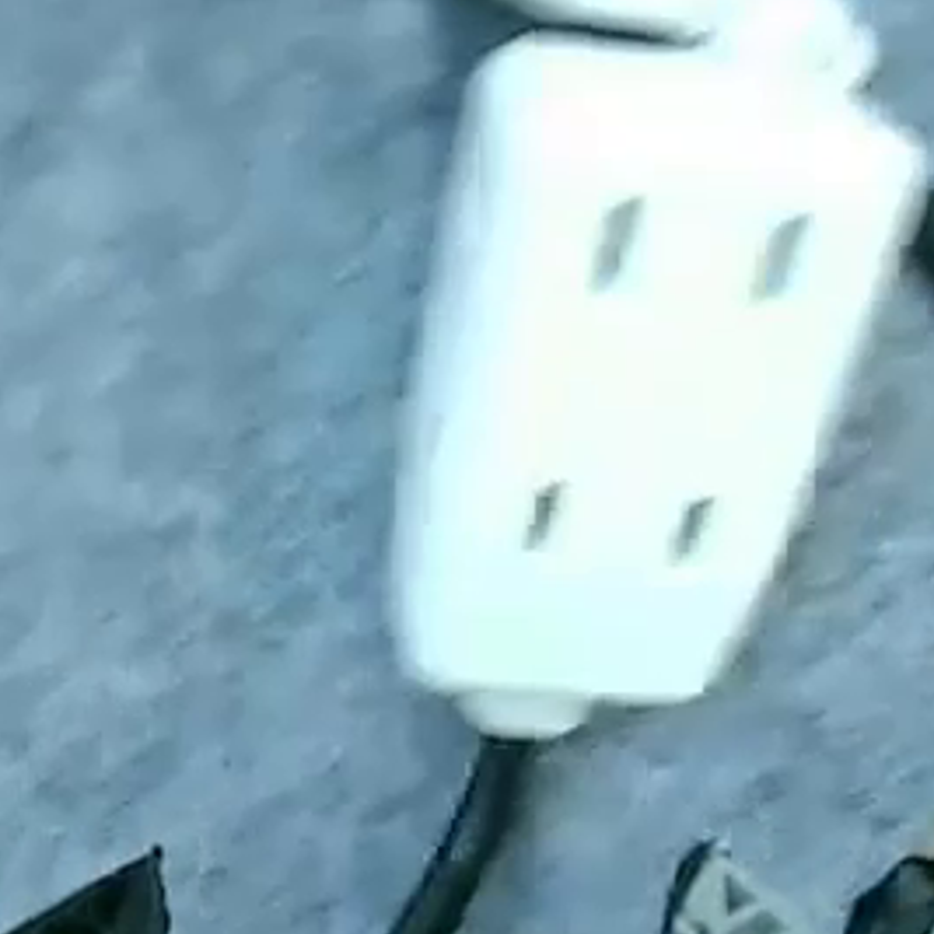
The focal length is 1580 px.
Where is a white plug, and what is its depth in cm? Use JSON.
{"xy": [669, 222], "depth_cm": 12.0}
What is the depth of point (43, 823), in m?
0.156
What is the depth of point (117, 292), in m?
0.134
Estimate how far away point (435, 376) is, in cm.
13.5
